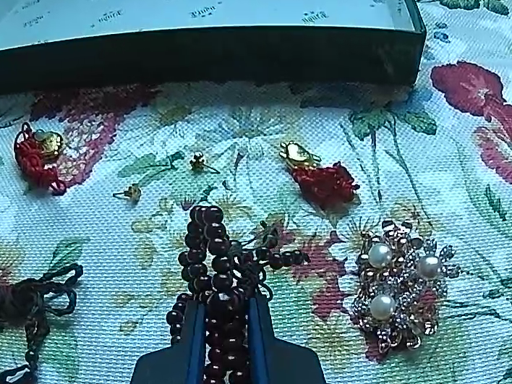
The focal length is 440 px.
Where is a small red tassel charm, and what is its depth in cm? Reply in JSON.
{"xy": [328, 187], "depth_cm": 18.1}
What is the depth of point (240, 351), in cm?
11.4
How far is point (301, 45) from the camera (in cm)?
21.6
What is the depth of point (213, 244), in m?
0.134
